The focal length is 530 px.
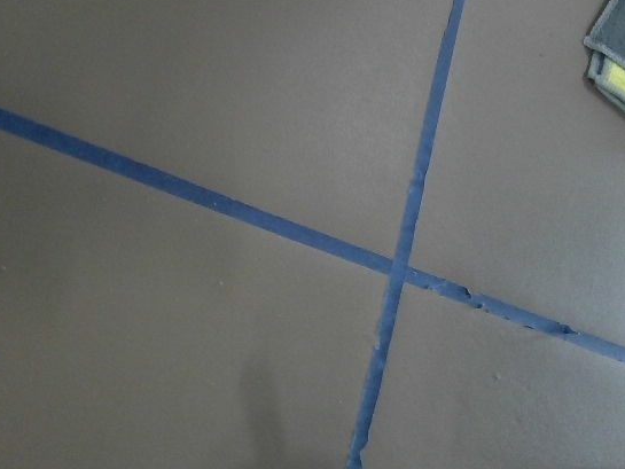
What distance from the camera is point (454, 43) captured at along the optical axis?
1.179ft

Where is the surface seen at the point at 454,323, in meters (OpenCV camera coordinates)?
(0.086, 0.054, 0.326)

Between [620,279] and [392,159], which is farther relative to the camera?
[620,279]

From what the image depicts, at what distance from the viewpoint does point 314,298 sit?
0.976 feet

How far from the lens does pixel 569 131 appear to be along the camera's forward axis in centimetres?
38.5

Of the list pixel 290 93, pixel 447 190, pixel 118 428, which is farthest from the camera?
pixel 447 190

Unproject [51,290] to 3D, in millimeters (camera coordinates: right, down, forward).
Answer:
(-125, 27, 251)

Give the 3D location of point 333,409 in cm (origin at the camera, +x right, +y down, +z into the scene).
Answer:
(1.1, 9.6, 29.1)

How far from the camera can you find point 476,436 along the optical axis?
1.048 ft

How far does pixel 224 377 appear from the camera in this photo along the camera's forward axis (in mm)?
273

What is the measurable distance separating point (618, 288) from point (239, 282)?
27.1 centimetres

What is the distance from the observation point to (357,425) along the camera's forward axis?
29.4cm

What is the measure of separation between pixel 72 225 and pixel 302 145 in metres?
0.131

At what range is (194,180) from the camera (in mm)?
284

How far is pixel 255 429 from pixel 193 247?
0.100 metres

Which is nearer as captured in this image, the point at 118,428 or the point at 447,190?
the point at 118,428

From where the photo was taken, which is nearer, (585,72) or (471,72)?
(471,72)

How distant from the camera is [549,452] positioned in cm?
33.6

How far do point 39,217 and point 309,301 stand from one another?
0.144 metres

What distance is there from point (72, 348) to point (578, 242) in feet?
1.064

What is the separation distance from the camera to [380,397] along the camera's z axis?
11.88 inches

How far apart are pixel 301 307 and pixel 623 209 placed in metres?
0.259

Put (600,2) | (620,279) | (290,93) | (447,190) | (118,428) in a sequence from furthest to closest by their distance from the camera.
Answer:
1. (600,2)
2. (620,279)
3. (447,190)
4. (290,93)
5. (118,428)
